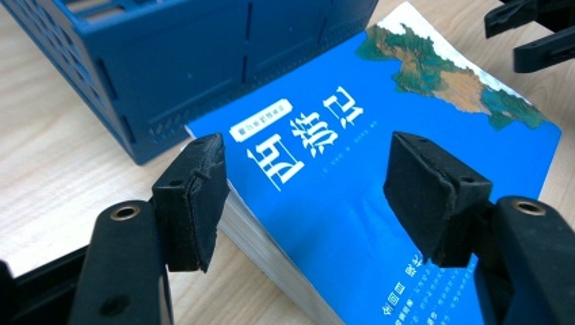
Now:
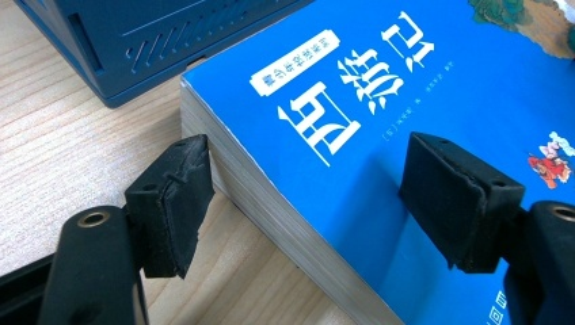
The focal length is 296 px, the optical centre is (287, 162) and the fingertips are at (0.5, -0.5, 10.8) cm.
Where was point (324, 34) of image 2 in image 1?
[281, 102]
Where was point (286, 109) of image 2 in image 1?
[253, 151]
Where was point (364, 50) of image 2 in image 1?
[309, 113]
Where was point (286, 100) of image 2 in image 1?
[253, 145]
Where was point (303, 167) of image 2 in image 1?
[262, 190]
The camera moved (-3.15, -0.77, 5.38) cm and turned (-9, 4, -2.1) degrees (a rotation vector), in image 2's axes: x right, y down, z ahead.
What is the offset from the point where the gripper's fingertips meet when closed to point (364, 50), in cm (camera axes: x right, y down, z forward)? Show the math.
In image 1: (309, 113)
Lens distortion: small
Without the rotation = (309, 113) rotated by (9, -4, 2.1) degrees = (291, 64)
Parallax in x = 291 - 364 = -73 px
Pixels from centre = 291 - 287 = 4 px
Depth = (focal length * move right - pixels from centre * move ahead) / parallax = (296 * (-3.15) - 4 * 5.38) / (-73) = (-932.4 - 21.52) / (-73) = -953.92 / (-73) = 13.1 cm
Right of the camera = (x - centre x) * depth / focal length = (364 - 287) * 13.1 / 296 = 3.4 cm
Down from the camera = (y - centre y) * depth / focal length = (50 - 162) * 13.1 / 296 = -5.0 cm
From the fingertips = (right, down, depth) - fingertips = (3.4, -5.0, 13.1) - (0.5, -0.5, 10.8) = (2.9, -4.5, 2.3) cm
Would closing now pinch that exact spot? no
